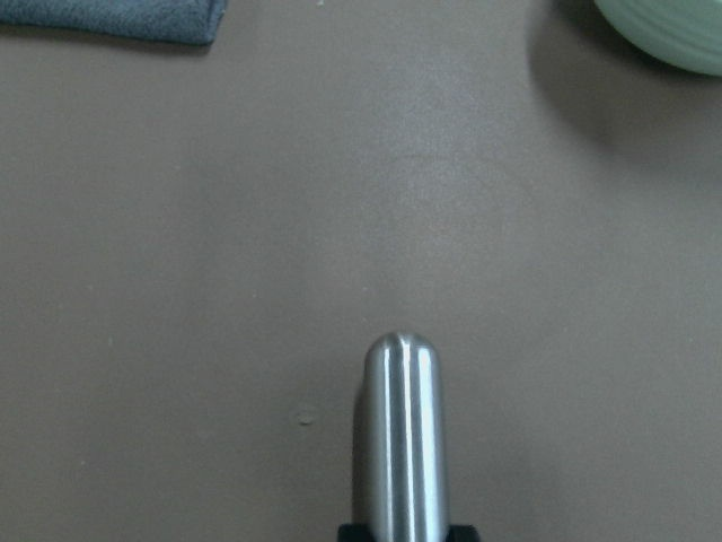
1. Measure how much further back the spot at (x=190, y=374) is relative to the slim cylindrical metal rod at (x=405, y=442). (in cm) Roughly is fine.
5 centimeters.
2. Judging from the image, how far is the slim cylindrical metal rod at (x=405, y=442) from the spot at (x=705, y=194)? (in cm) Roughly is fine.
16 centimeters.
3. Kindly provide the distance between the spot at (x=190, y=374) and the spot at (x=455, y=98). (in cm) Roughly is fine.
16 centimeters.
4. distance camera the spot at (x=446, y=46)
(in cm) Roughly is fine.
23 centimeters.
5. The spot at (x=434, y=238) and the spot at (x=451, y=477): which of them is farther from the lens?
The spot at (x=434, y=238).
